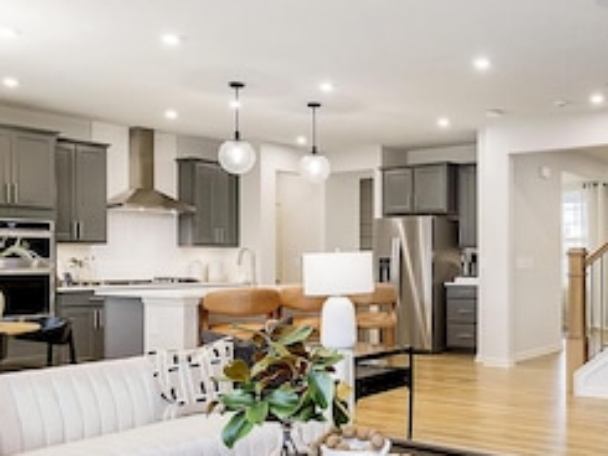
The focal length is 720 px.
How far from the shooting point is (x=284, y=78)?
19.9 feet

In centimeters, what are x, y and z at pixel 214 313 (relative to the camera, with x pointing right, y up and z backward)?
(-63, -66, -572)

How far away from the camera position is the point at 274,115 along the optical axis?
764cm

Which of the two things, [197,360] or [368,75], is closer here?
[197,360]

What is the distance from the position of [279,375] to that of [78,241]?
6.19 m

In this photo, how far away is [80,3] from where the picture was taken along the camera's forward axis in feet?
14.9

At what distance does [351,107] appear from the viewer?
7121mm

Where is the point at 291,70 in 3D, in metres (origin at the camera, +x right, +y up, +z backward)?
(-0.05, 1.22, -5.81)

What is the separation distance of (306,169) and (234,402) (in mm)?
4879

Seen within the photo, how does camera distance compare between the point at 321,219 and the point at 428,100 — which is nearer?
the point at 428,100

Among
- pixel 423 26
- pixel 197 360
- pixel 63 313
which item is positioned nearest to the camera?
pixel 197 360

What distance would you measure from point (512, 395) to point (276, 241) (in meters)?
5.07

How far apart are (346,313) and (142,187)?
201 inches

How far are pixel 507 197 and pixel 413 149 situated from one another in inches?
92.9

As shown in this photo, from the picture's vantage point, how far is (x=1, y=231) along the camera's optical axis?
710 centimetres

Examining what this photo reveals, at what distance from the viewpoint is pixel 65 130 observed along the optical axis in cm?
816

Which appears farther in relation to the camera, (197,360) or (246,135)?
(246,135)

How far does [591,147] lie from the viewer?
6919mm

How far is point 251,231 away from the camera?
9407 mm

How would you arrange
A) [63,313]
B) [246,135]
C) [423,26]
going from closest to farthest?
[423,26]
[63,313]
[246,135]

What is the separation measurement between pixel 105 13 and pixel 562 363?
555 cm

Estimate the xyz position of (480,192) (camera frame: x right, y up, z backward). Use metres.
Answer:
(1.96, 0.40, -7.72)

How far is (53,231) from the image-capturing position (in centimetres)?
760
